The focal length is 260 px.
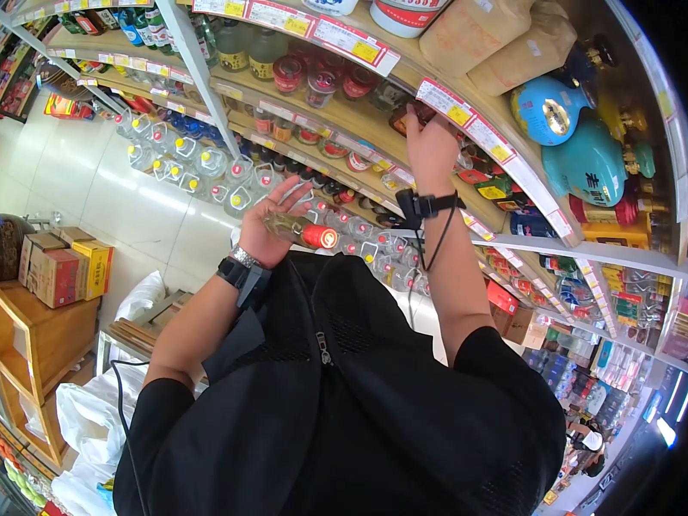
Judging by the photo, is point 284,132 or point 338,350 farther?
point 284,132

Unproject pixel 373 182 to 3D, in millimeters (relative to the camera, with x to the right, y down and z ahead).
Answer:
(105, -258, 873)

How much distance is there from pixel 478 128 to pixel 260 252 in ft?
1.247

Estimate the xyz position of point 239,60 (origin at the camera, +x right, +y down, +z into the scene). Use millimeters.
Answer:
(-207, -428, 415)

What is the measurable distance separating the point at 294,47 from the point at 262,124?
31.8cm

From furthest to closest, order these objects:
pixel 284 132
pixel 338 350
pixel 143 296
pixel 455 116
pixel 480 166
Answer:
pixel 143 296
pixel 284 132
pixel 480 166
pixel 455 116
pixel 338 350

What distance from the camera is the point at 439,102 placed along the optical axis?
298mm

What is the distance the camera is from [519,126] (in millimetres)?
307

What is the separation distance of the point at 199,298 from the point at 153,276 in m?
1.218

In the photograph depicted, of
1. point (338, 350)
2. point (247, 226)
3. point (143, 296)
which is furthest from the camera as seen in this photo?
point (143, 296)

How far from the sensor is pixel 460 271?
1.205ft

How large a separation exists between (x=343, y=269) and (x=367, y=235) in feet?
3.165

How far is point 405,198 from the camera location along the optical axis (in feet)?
1.423

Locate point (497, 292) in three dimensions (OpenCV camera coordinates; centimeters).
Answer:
(83.6, 18.1, 124.2)

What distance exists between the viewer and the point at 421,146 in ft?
1.229

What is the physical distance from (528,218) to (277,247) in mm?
699

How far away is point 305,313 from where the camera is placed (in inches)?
12.73

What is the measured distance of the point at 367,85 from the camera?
46.4 cm

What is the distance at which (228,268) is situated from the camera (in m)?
0.371

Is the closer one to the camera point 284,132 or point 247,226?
point 247,226

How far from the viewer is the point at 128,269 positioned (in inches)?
48.38

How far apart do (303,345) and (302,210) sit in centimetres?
23.2
